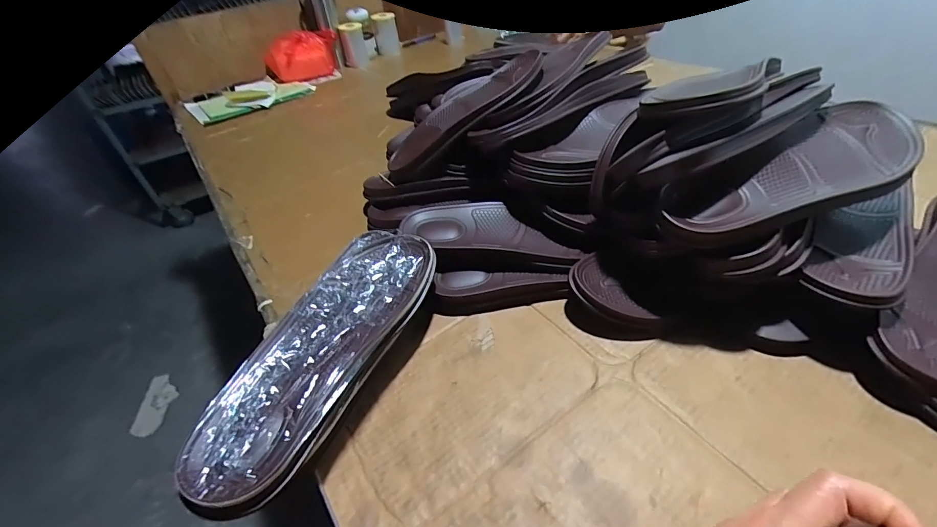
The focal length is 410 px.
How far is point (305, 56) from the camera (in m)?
1.094
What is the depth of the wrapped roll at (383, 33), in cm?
123.1
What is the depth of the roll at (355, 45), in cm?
116.4
